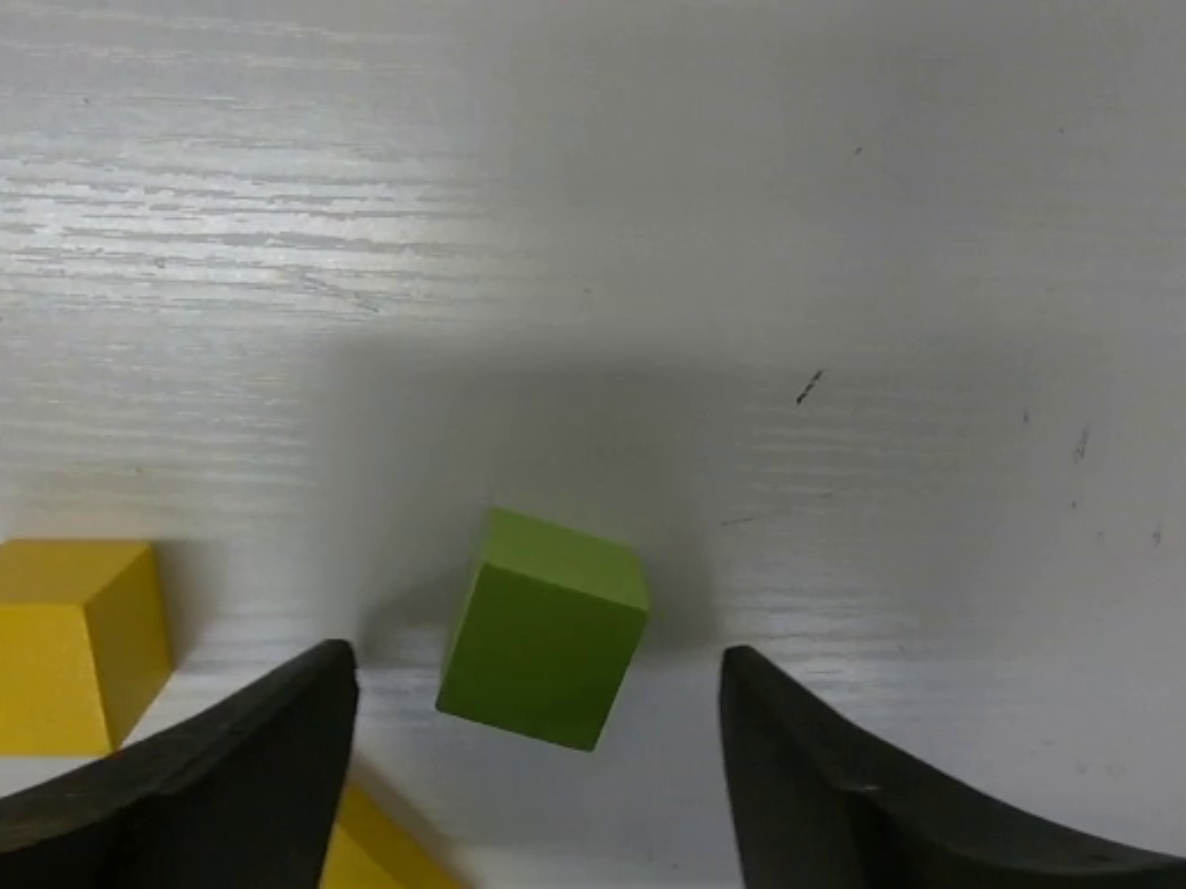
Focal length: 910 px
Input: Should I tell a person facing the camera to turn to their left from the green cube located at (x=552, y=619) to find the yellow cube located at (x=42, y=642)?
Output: No.
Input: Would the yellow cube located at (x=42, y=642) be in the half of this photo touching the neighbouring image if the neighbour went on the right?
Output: No.
